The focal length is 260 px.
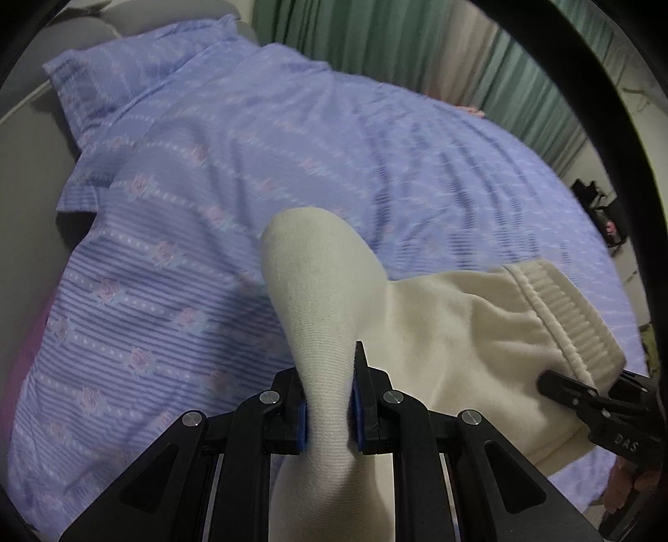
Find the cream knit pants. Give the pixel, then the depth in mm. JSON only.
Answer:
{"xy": [451, 346], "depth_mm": 159}

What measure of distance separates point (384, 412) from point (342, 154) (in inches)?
13.48

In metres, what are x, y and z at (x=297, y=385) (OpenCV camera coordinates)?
(-0.012, 0.036, 0.086)

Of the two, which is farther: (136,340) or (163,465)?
(136,340)

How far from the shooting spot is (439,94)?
1.488m

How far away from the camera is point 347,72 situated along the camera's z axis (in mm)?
1466

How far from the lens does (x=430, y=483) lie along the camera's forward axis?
4.2 cm

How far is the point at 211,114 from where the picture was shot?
0.221 m

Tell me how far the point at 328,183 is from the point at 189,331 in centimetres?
22.5

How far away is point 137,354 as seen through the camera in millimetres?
174

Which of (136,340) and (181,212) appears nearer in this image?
(136,340)

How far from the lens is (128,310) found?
0.176 meters

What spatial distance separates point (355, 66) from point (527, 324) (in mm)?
2107

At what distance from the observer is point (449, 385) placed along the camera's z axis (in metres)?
0.146

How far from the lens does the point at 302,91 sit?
1.179 ft

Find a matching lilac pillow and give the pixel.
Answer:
[138, 71]

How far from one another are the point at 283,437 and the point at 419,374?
0.366 feet

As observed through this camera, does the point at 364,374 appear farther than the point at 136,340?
No

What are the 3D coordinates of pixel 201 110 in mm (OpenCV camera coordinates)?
(-148, -197, 215)
